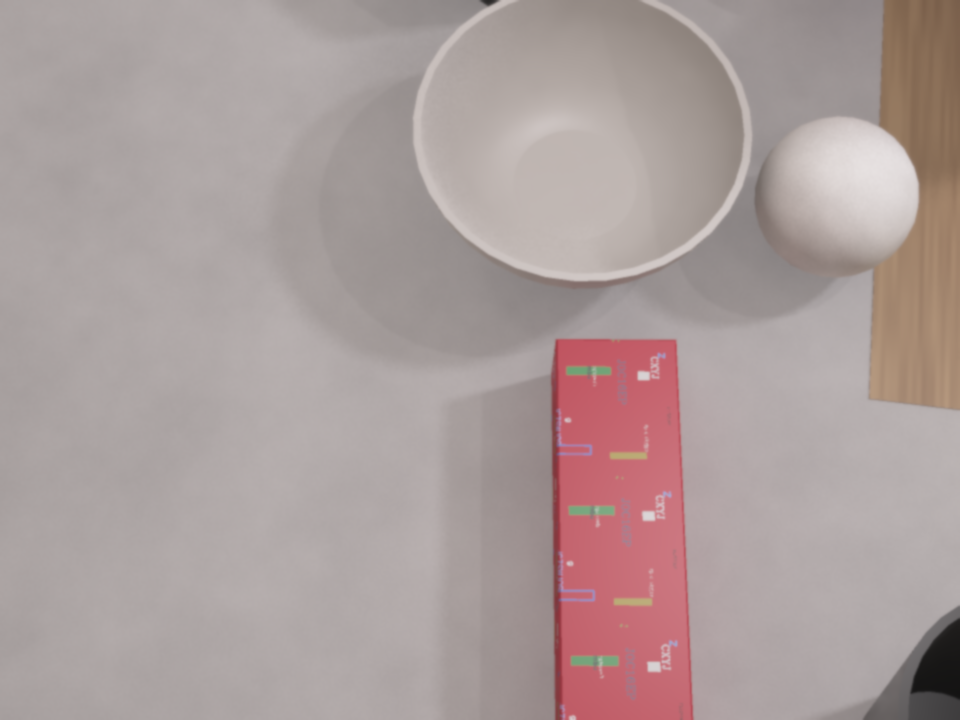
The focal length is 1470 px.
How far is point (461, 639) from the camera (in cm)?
54.7
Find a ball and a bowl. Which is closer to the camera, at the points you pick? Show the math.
Ball: at (836, 197), depth: about 54.7 cm
Bowl: at (582, 138), depth: about 61.8 cm
Depths: 54.7 < 61.8
Closer to the camera: ball
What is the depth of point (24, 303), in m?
0.60
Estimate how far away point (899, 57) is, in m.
0.64
